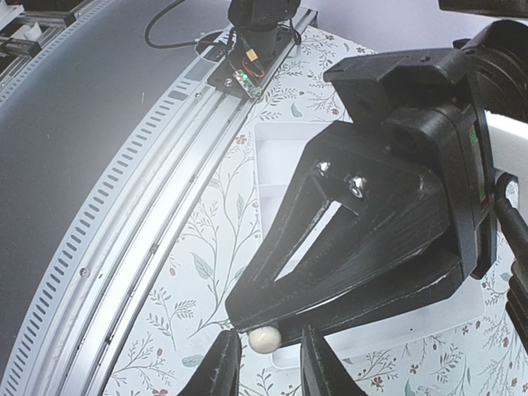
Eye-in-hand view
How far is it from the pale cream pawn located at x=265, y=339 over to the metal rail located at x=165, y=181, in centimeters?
27.0 cm
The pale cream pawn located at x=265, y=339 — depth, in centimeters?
8.7 cm
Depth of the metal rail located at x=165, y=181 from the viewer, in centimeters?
32.0 cm
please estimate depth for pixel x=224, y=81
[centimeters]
37.8 cm
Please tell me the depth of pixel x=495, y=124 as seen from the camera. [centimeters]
6.2 cm
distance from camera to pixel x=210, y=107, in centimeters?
37.1 cm
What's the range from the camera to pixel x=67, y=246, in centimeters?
27.4 cm
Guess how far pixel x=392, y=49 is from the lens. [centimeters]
50.5 cm
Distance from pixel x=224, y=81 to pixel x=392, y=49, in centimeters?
38.4 cm
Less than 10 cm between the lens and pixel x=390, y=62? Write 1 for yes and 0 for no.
1
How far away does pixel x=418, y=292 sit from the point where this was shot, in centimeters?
8.1 cm
